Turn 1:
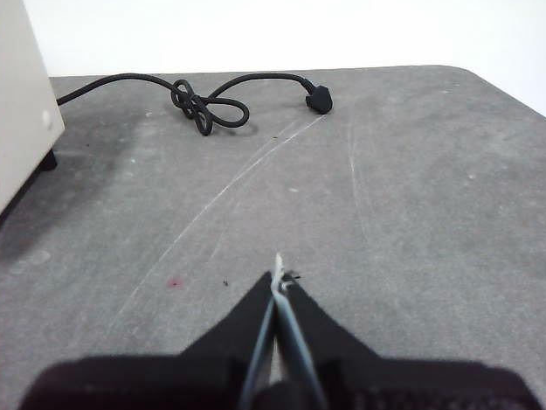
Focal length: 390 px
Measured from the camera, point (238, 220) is 0.345m away.
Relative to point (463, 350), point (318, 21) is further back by 0.440m.
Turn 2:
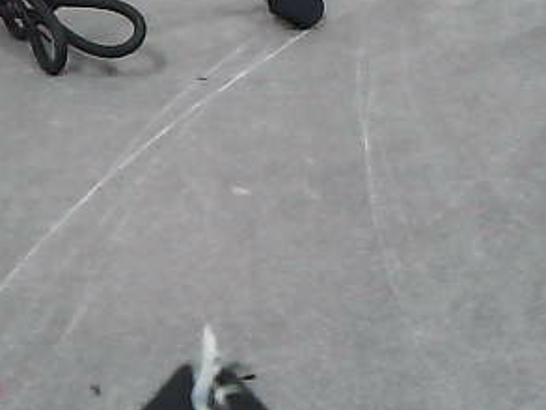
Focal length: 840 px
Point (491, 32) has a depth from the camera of 0.557m.
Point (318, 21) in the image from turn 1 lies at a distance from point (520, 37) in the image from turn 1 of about 0.372m.
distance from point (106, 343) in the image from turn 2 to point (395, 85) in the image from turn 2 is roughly 0.259m
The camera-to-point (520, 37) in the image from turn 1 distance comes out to 0.710m.
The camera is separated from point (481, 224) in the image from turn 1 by 0.338m.
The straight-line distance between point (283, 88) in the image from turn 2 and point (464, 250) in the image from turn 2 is 0.167m.
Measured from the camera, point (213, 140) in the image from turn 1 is 0.481m away.
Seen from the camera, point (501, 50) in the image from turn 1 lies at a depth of 0.723m.
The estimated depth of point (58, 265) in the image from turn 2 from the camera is 0.334m.
